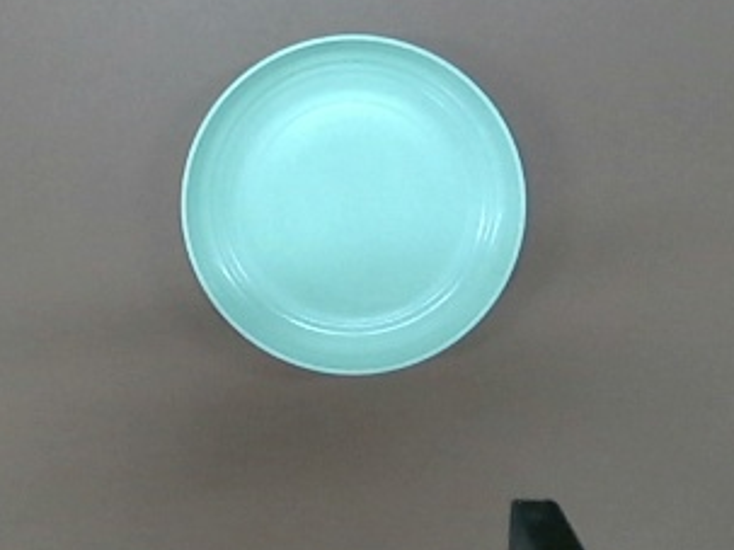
Input: What is the distance between the camera and pixel (323, 352)?
1. 56.3 centimeters 2. 27.1 centimeters
Output: 1
Input: Q: distance between pixel (350, 115) and pixel (485, 534)?
1. 40.0 centimeters 2. 27.5 centimeters
Output: 2
Input: depth of pixel (471, 95)
1. 80.2 centimeters 2. 53.4 centimeters
Output: 2
Input: Does pixel (459, 49) lie beyond 30 centimeters of the camera?
1. No 2. Yes
Output: 2
Input: How far into the scene is pixel (398, 224), counting from the camera?
1. 56.3 centimeters 2. 155.6 centimeters 3. 93.6 centimeters
Output: 1
Input: What depth would a depth sensor at the camera report for pixel (267, 107)?
1. 91.1 centimeters 2. 54.0 centimeters
Output: 2
Input: In this picture, how far from the camera is pixel (350, 115)?
1. 27.8 centimeters 2. 7.1 centimeters 3. 14.1 centimeters 4. 54.8 centimeters
Output: 4
